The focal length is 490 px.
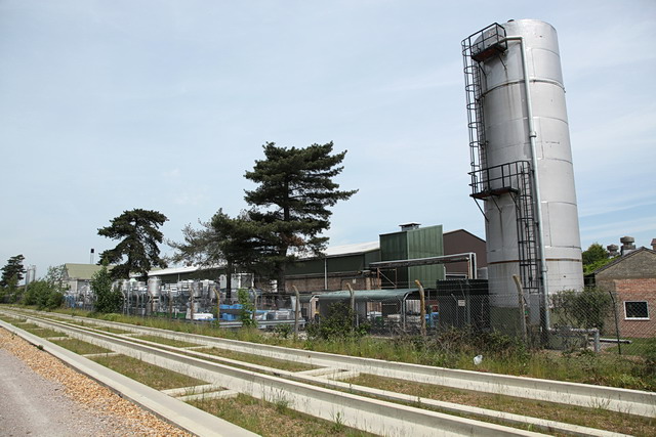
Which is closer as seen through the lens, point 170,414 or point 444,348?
point 170,414

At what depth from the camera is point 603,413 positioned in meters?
8.02

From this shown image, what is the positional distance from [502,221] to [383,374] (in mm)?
10148

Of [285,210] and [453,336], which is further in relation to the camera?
[285,210]

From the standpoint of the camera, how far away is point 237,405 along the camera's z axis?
8.60 metres

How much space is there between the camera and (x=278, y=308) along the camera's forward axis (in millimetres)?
29047

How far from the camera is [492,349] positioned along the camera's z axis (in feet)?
40.2

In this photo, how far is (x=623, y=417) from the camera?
25.7 ft

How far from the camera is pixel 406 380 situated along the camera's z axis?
10.9 metres

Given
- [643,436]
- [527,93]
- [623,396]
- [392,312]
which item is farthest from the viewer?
[392,312]

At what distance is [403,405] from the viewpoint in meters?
7.52

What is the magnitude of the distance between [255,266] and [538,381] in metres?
28.7

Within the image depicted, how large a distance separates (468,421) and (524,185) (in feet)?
46.1

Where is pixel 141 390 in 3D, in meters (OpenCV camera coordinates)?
(-3.55, 3.29, 9.27)

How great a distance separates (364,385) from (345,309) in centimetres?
635

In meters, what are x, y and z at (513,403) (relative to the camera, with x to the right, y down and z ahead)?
(3.31, 3.32, 8.70)

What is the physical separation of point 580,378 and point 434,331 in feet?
17.4

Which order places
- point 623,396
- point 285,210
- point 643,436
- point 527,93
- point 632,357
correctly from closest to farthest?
point 643,436, point 623,396, point 632,357, point 527,93, point 285,210

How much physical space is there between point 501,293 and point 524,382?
9.95 meters

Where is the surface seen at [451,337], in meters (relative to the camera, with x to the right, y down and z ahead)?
(3.35, 3.22, 13.16)

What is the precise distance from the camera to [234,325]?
22578mm

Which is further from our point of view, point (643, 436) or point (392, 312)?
point (392, 312)

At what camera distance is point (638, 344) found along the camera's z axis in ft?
46.7
